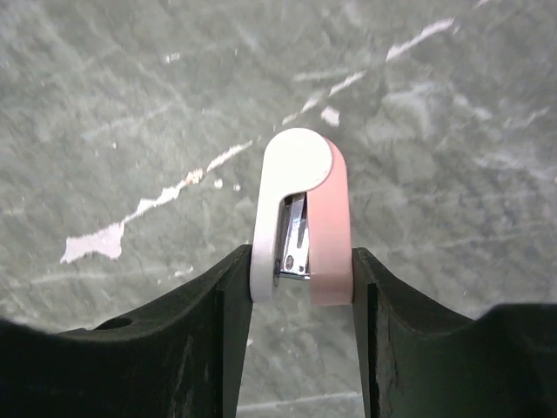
Q1. Guess how far the surface at (263, 389) is from the lens. [centimeters] Number only.
A1. 20

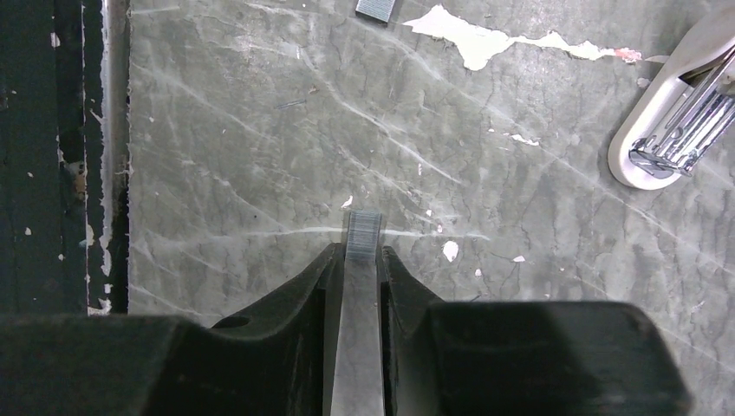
Q2. Guess how far the surface at (339, 380) is from the lens. [centimeters] Number only.
A2. 17

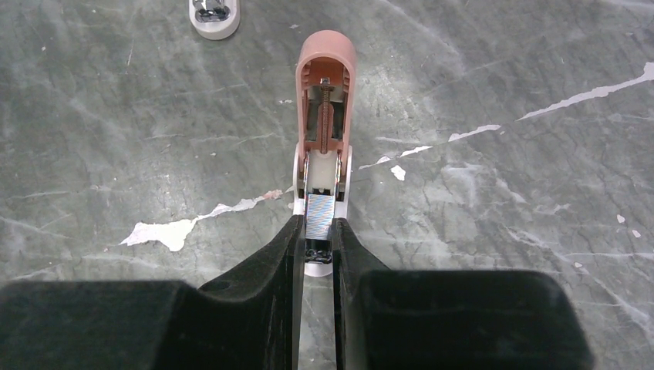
Q3. Guess how far the surface at (380, 147) is from the lens. [centimeters] Number only.
A3. 18

